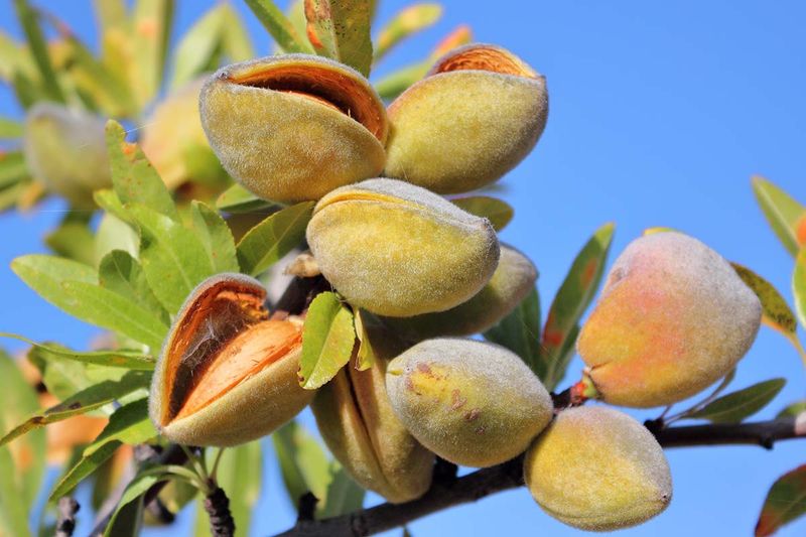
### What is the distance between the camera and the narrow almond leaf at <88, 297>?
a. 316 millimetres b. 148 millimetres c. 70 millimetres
a

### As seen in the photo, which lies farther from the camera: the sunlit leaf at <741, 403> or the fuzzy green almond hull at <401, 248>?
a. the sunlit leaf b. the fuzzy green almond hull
a

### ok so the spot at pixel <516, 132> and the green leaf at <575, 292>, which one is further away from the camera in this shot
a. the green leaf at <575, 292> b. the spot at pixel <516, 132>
a

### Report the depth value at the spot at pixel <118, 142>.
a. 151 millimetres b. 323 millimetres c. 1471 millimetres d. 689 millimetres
b

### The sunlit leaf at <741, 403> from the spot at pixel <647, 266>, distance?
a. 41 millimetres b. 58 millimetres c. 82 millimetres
b

